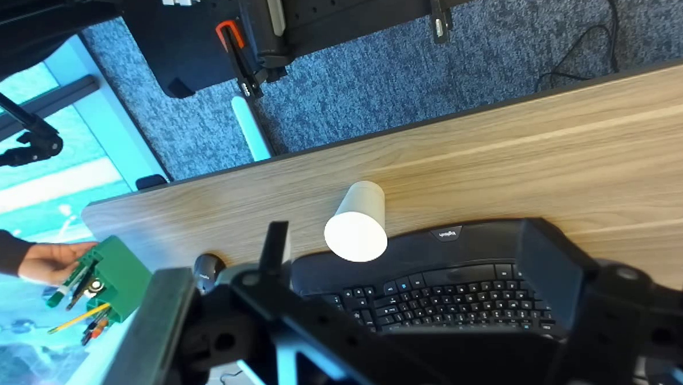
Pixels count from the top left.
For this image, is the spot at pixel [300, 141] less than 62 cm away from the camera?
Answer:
no
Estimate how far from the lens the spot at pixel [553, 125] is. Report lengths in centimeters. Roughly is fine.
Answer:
about 56 cm
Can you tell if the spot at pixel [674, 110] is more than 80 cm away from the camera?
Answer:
no
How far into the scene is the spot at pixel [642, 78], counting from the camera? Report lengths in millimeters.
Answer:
about 507 mm
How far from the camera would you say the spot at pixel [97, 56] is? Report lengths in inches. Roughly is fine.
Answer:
about 58 in
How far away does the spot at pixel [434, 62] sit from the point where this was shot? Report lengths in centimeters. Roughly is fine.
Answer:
about 131 cm
